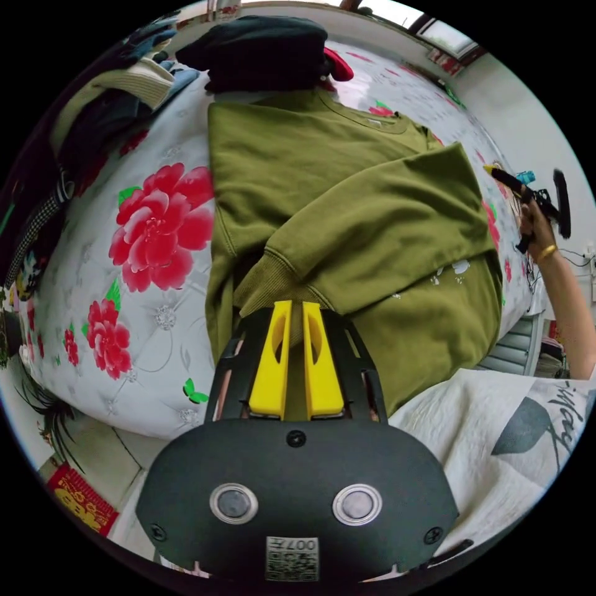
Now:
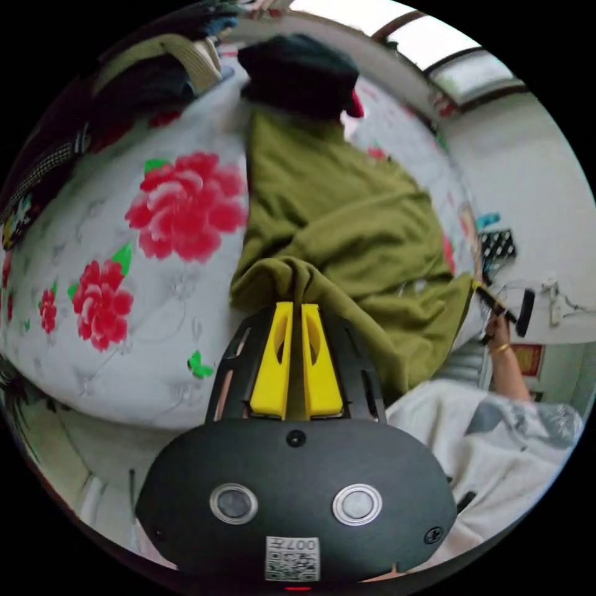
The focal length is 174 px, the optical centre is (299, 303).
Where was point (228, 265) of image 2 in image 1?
[203, 287]
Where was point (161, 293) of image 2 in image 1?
[149, 325]
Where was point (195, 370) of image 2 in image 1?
[191, 397]
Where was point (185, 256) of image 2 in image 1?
[162, 284]
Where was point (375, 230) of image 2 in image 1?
[389, 205]
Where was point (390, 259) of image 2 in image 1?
[417, 240]
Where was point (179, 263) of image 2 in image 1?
[158, 293]
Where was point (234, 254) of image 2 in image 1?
[207, 273]
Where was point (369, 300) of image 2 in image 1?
[389, 303]
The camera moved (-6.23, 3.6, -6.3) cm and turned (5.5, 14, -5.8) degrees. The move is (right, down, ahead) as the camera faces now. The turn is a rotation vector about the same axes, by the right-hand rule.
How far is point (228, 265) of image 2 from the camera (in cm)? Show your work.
Same point in image 1: (203, 287)
Lens distortion: too large to triangulate
Estimated depth ~ 22.6 cm
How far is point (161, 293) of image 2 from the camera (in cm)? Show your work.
Same point in image 1: (149, 325)
Lens distortion: too large to triangulate
Estimated depth ~ 19.1 cm
